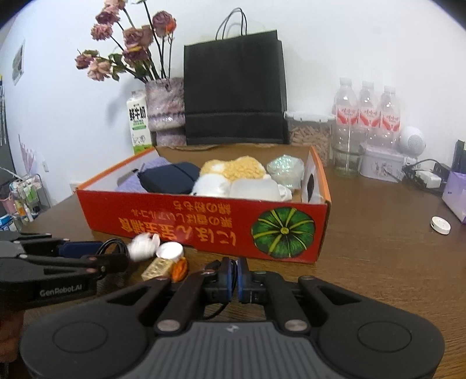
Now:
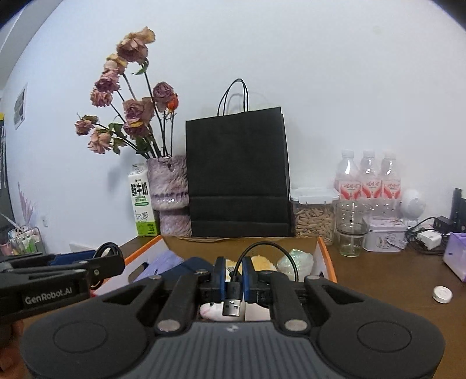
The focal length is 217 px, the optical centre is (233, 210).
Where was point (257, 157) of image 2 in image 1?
[252, 75]
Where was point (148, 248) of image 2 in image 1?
[140, 157]
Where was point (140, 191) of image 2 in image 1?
[138, 115]
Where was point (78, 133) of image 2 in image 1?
[78, 67]
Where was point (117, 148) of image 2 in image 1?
[116, 74]
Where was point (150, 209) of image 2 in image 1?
[147, 132]
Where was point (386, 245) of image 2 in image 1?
[382, 173]
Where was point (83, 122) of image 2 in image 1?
[84, 56]
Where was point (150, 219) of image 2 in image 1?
[147, 142]
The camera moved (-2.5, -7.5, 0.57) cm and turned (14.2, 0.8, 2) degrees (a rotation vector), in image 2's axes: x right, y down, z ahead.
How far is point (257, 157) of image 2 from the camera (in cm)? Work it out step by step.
In image 1: (252, 75)
Lens distortion: too large to triangulate
Depth by eye ≈ 48.4 cm
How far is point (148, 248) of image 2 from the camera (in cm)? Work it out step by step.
In image 1: (140, 157)
Lens distortion: too large to triangulate
Depth by eye ≈ 40.5 cm
